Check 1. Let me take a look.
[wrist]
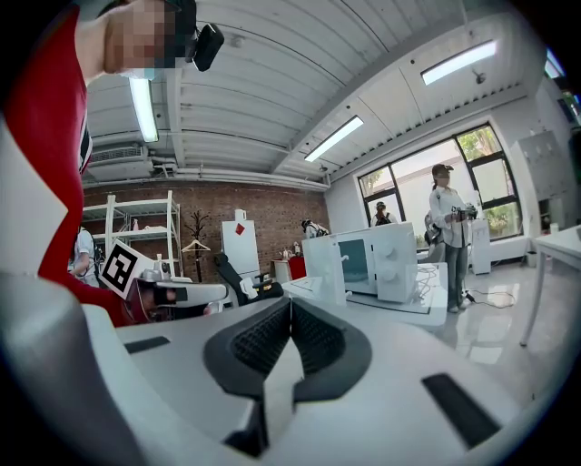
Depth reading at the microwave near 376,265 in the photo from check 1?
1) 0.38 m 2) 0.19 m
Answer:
1)
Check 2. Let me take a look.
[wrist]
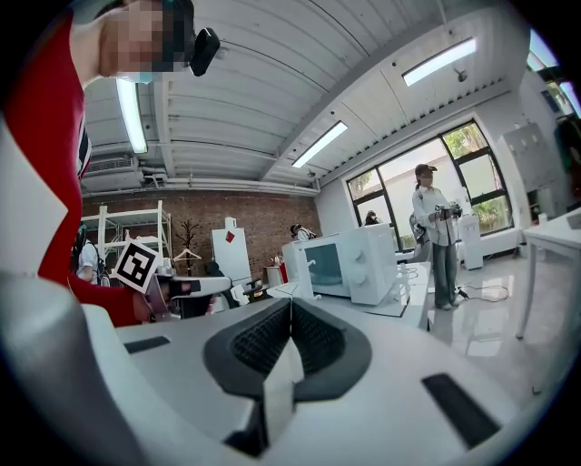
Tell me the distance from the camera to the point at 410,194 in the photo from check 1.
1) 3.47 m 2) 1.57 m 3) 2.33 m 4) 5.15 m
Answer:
3)
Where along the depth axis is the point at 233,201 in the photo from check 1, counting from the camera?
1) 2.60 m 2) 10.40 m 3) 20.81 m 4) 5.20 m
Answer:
1)
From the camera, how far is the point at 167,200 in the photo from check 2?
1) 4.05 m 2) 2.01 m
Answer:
2)
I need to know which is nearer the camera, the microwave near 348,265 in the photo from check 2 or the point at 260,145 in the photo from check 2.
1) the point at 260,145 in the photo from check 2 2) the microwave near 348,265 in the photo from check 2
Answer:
2)
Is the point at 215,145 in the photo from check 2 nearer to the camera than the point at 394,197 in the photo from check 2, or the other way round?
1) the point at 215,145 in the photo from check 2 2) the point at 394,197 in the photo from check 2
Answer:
1)
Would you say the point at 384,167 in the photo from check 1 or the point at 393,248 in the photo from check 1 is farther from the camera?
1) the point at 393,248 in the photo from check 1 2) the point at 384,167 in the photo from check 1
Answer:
2)
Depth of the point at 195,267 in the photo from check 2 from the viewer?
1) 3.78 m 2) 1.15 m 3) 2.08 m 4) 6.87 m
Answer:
3)
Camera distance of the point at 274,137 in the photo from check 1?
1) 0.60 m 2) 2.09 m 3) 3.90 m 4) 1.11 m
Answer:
2)
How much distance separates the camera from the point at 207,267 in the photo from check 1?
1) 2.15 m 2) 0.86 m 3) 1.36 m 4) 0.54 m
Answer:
1)
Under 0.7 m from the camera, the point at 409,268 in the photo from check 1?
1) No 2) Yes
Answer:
2)
